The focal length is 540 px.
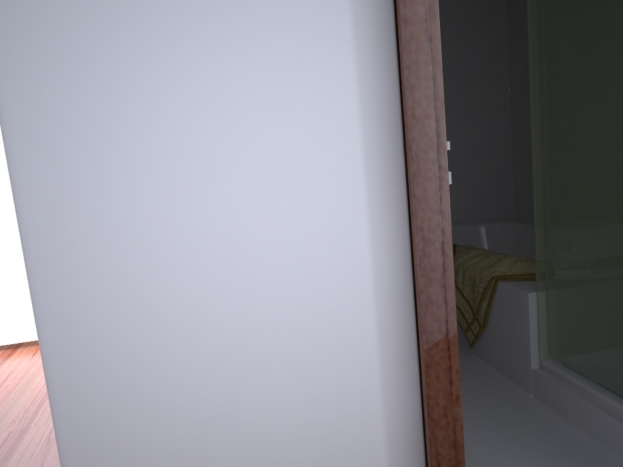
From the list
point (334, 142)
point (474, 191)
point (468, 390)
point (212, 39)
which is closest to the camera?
point (212, 39)

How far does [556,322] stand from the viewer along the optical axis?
2.14m

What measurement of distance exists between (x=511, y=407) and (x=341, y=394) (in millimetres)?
1356

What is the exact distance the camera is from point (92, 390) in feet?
3.39

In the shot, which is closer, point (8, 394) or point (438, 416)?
point (438, 416)

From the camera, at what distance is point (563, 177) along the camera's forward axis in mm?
1994

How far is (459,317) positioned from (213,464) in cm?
190

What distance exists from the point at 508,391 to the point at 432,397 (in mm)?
1396

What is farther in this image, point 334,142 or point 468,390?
point 468,390

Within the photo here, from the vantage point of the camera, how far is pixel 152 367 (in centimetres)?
105

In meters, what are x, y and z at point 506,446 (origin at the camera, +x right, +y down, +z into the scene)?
(0.70, 0.76, 1.93)

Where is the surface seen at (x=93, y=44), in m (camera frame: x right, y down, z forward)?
(-0.39, -0.34, 0.96)

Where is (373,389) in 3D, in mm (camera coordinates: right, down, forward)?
(132, 333, 1152)

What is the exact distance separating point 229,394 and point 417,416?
42 centimetres

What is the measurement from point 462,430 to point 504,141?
3.26 m

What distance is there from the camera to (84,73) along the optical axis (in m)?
0.96

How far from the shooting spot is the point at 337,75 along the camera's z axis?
1.05 metres

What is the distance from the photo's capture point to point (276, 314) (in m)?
1.09

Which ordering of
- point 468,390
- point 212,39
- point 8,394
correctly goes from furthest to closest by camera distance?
point 8,394 > point 468,390 > point 212,39

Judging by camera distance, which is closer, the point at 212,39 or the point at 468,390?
the point at 212,39

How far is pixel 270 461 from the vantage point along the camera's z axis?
3.69 ft

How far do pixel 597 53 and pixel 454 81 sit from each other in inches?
86.2

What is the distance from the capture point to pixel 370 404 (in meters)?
1.16
